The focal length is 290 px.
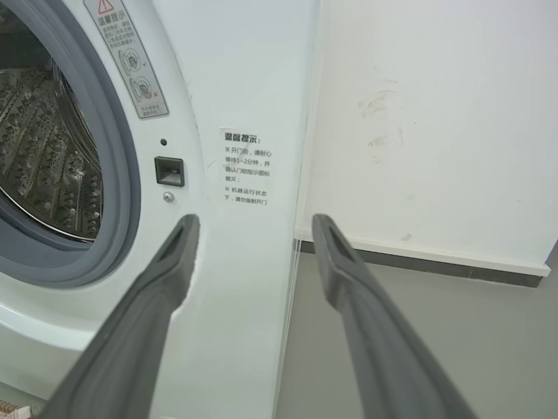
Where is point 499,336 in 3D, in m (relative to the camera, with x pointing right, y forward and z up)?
(0.516, 0.699, -0.298)

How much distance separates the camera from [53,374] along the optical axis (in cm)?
38.3

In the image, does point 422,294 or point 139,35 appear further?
point 422,294

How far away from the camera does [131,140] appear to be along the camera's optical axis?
0.211 metres

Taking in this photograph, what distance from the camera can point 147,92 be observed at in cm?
18.8

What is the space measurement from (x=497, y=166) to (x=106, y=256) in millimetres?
853

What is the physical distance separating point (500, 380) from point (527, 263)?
37.5cm

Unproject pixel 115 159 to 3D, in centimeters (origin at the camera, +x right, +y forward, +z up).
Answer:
(-12.9, 21.3, 4.0)

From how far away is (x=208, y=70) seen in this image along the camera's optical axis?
6.22 inches

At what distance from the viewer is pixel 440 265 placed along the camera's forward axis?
34.06 inches

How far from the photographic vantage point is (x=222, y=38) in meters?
0.150

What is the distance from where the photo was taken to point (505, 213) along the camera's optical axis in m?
0.773

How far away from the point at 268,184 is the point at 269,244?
4.7 cm

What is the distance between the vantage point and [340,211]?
859 mm

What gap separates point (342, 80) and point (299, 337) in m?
0.621

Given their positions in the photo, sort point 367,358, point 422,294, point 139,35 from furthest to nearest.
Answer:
point 422,294, point 139,35, point 367,358

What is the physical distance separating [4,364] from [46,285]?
0.847 feet

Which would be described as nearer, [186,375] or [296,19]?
[296,19]

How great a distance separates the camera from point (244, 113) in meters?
0.167

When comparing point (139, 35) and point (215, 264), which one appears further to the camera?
point (215, 264)

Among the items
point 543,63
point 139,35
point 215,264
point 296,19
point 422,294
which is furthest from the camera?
point 422,294

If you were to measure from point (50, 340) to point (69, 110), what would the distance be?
457mm

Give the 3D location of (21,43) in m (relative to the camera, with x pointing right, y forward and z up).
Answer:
(-0.419, 0.407, 0.271)
